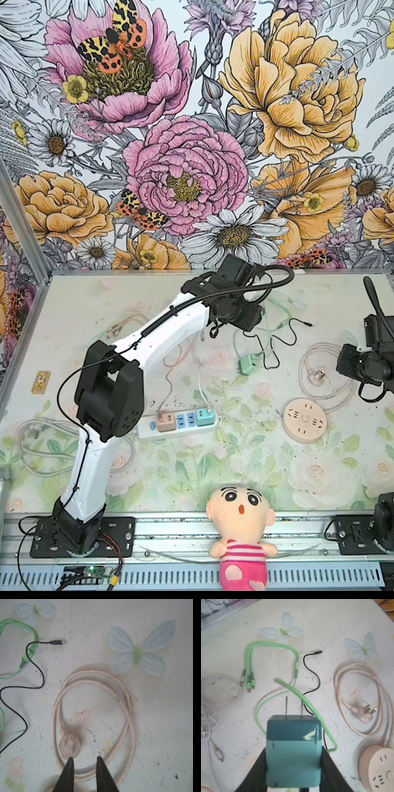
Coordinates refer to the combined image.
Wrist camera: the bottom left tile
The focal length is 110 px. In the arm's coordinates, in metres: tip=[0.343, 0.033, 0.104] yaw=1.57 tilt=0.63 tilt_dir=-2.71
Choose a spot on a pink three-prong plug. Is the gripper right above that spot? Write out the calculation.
Pink three-prong plug: pixel (69, 745)
Spot straight below the gripper: (99, 737)
Gap right in the image ≈ -0.044 m
Gap up in the image ≈ -0.008 m
Image right, in the arm's axes = (cos(yaw), sin(yaw)) = (cos(1.57), sin(1.57)) = (0.001, 1.000)
Image up, in the arm's axes = (-sin(yaw), cos(yaw)) = (-1.000, 0.001)
Move = gap right × image right + gap up × image up = -0.044 × (0.001, 1.000) + (-0.008) × (-1.000, 0.001) = (0.008, -0.044) m
Target = tip + move = (0.343, 0.033) + (0.008, -0.044) = (0.351, -0.011) m
Length of the move = √(0.008² + (-0.044)²) = 0.045 m
Lined up (within 0.02 m)? 0.045 ≥ 0.02, so no
